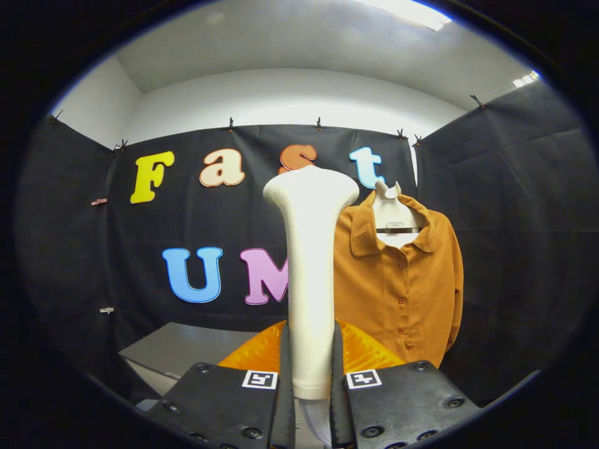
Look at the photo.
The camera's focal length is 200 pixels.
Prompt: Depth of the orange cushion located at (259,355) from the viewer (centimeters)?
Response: 8.2 cm.

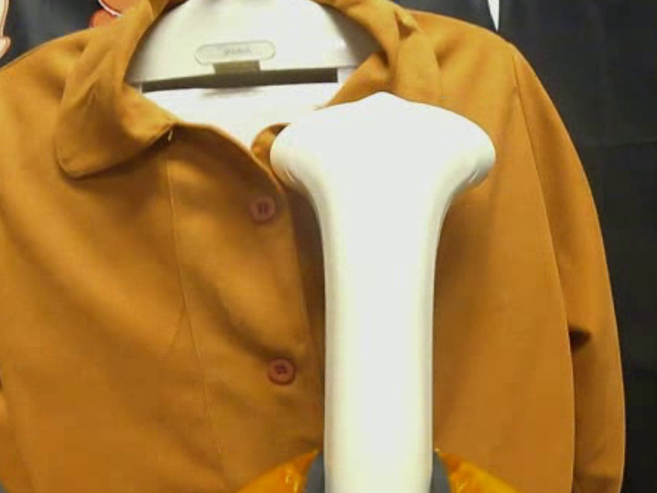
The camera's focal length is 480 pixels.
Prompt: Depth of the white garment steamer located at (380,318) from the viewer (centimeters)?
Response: 12.9 cm.

